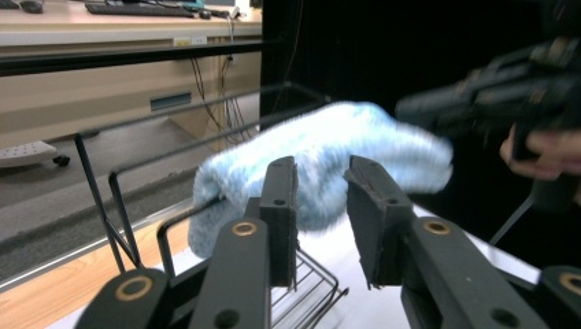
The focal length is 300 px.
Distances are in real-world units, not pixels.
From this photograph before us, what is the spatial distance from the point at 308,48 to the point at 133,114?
865 millimetres

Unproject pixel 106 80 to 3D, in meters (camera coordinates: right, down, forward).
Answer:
(-0.750, -0.344, 1.200)

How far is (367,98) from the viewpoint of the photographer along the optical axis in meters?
1.33

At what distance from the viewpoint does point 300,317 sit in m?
0.38

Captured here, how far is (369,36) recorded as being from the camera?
124.7cm

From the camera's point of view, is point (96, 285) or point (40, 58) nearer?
point (96, 285)

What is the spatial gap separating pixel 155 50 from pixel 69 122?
527 millimetres

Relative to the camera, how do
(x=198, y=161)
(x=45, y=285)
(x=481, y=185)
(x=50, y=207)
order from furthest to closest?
1. (x=198, y=161)
2. (x=50, y=207)
3. (x=481, y=185)
4. (x=45, y=285)

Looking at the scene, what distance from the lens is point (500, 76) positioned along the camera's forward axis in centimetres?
19.2

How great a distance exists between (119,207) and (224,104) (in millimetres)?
1587

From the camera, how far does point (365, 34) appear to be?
1.26m

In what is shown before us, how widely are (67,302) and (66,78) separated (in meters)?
1.04

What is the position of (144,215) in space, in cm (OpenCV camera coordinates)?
(-64.5, 22.6, 130.6)

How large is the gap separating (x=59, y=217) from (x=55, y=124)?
0.40 m

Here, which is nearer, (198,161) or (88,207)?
(88,207)

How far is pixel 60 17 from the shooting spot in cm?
107.6

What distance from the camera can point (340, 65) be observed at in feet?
4.53

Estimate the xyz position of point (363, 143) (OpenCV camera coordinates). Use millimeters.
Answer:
(29, -9, 118)

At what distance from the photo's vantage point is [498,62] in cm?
21.3

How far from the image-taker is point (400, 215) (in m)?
0.07

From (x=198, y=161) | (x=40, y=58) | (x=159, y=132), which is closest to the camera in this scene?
(x=40, y=58)

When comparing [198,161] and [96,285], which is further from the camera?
[198,161]

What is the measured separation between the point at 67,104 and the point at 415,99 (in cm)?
135.8
